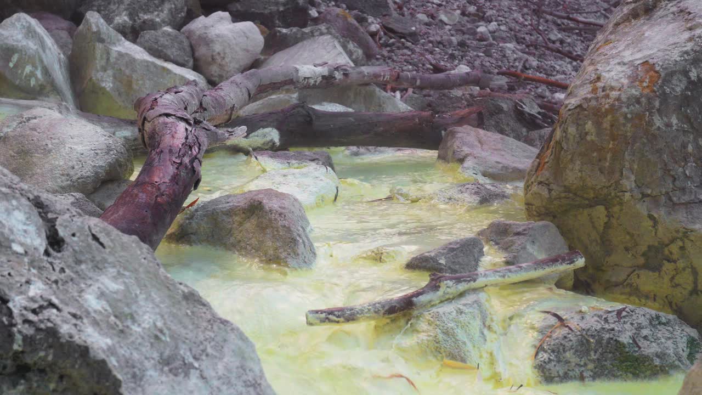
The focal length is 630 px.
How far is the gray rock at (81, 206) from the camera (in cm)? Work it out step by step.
Opposite edges: (58, 193), (97, 217)
Actual size: about 22.1 cm
Size in the image = sqrt((97 - 58)^2 + (217 - 193)^2) = 46 px
Distance from the camera = focal length * actual size / size in the image = 630 * 22.1 / 46 = 302.7 cm
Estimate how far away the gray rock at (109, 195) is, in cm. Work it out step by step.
Opposite edges: (96, 206), (130, 179)
Actual size: about 23.9 cm
Size in the image = sqrt((130 - 96)^2 + (206 - 179)^2) = 43 px
Distance from the camera = focal length * actual size / size in the image = 630 * 23.9 / 43 = 350.2 cm
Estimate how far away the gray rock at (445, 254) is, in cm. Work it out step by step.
Opposite edges: (405, 265), (484, 251)
Actual size: about 35.0 cm
Size in the image = sqrt((484 - 405)^2 + (265 - 251)^2) = 80 px
Distance from the camera = focal length * actual size / size in the image = 630 * 35.0 / 80 = 275.6 cm
